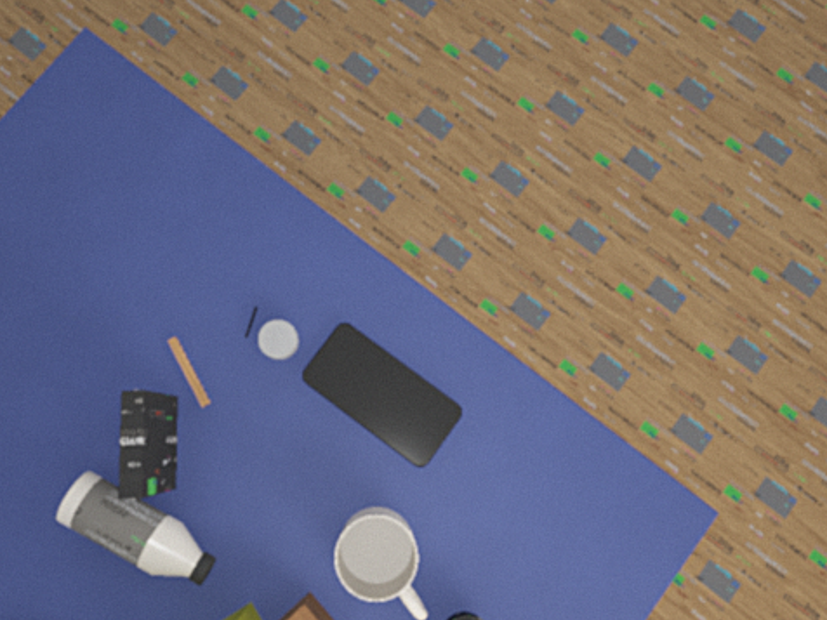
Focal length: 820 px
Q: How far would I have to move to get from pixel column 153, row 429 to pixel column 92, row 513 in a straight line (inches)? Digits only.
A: 4.3
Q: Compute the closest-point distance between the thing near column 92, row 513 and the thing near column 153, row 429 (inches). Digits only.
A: 0.4
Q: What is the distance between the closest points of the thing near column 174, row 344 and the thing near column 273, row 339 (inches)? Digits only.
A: 2.9
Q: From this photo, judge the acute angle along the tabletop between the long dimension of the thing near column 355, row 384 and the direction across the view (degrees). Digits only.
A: 36
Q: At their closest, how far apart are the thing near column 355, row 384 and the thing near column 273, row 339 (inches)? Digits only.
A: 0.8
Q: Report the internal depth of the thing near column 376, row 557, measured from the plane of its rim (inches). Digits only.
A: 3.3
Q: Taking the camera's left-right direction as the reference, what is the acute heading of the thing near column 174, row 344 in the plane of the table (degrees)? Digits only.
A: 60
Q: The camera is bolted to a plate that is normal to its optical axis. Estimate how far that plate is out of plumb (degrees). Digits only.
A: 81
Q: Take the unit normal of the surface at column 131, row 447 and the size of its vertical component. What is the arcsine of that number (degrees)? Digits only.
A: 90
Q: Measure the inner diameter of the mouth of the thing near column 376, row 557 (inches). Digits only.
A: 2.9
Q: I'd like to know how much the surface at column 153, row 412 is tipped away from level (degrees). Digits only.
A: 90
